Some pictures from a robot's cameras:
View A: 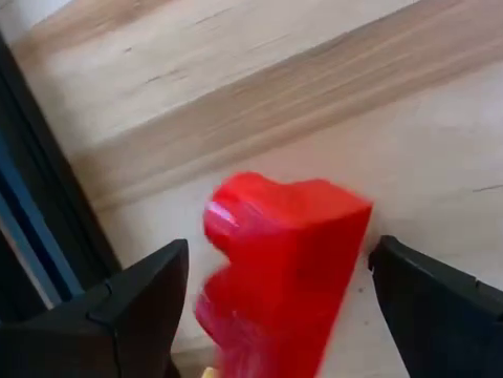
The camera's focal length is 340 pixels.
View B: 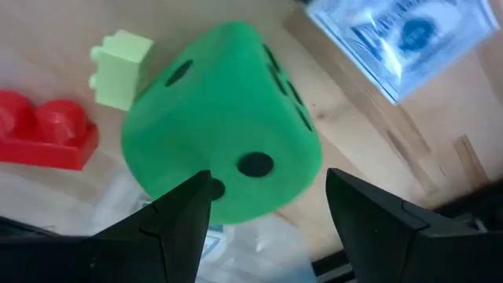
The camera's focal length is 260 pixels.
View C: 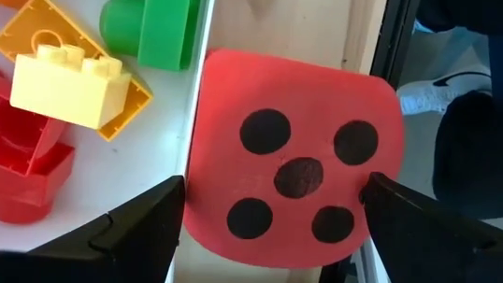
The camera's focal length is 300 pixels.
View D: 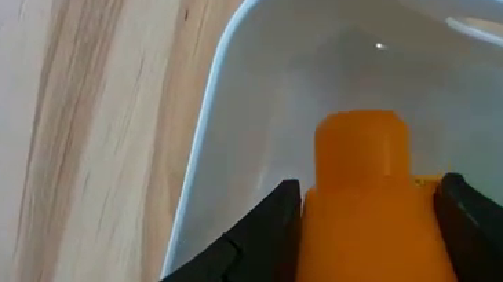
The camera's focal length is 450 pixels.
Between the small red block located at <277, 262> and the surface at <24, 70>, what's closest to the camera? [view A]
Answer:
small red block located at <277, 262>
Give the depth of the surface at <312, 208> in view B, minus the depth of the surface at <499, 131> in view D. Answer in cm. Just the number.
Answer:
12.8
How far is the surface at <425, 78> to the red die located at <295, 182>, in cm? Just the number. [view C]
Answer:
101.6
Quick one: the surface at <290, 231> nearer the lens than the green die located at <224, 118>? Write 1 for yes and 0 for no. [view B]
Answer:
0
